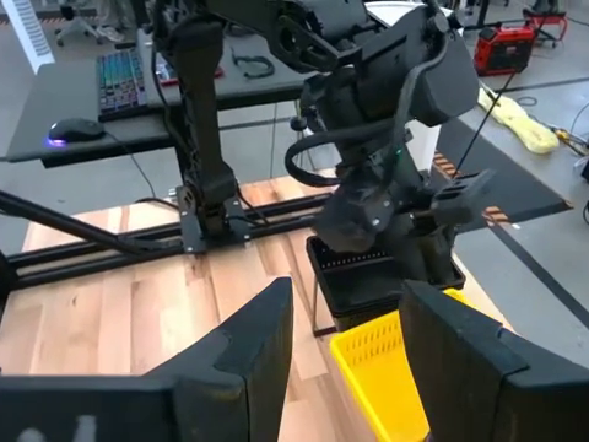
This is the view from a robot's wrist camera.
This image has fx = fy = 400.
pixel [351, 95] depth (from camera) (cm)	32
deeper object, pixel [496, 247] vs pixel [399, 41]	pixel [496, 247]
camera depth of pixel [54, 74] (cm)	126
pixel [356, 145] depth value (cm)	33
